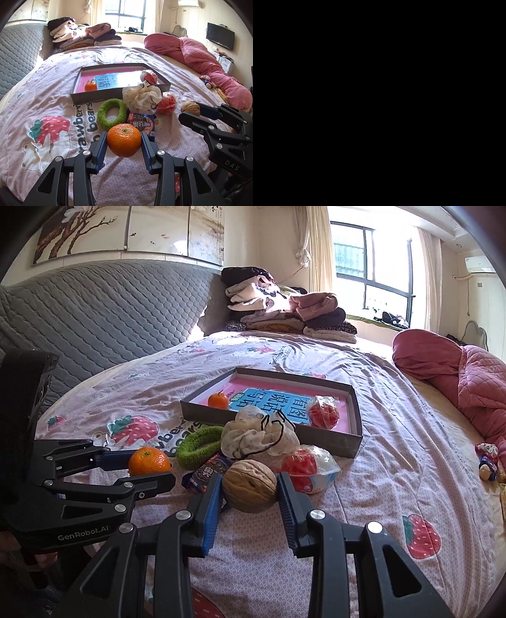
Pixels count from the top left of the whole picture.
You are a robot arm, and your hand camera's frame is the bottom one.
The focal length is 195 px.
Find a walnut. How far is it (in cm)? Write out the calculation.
Pixel: (249, 484)
Endpoints: (246, 459), (254, 513)
Span in pixels = √((254 - 246)² + (513 - 459)²) = 55 px
Physical span ≈ 3.2 cm
Distance from the camera = focal length × physical span / span in pixels = 195 × 3.2 / 55 = 11.3 cm
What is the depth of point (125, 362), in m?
0.707
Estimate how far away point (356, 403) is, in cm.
33.2
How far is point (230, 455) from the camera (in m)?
0.188
